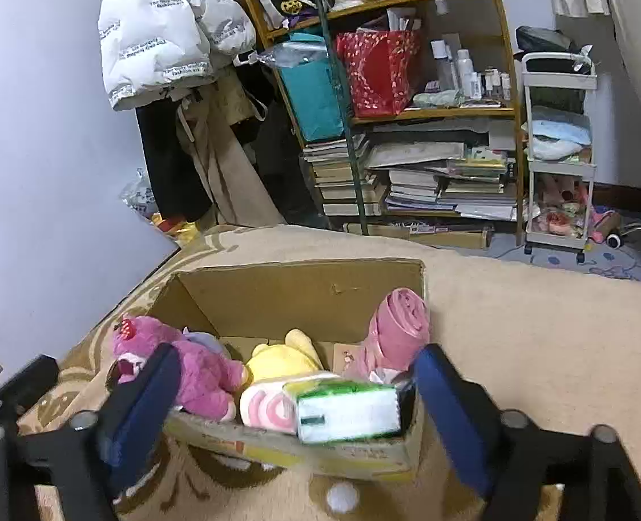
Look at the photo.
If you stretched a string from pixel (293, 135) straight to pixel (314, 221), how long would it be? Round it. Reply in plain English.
As the crow flies, pixel (293, 135) to pixel (314, 221) is 13 in.
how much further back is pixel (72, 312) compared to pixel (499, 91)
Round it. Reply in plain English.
Pixel (72, 312) is more remote from the camera than pixel (499, 91) by 11 in.
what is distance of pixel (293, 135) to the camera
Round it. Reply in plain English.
The distance from the camera to pixel (293, 135) comes out to 47 in.
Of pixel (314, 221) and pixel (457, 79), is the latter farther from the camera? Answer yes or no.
No.
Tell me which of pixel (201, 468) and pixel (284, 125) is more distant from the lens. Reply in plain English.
Comparing pixel (284, 125) and pixel (201, 468), the more distant object is pixel (284, 125).
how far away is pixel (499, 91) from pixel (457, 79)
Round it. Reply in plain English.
The segment joining pixel (457, 79) and pixel (499, 91) has a length of 5 in.
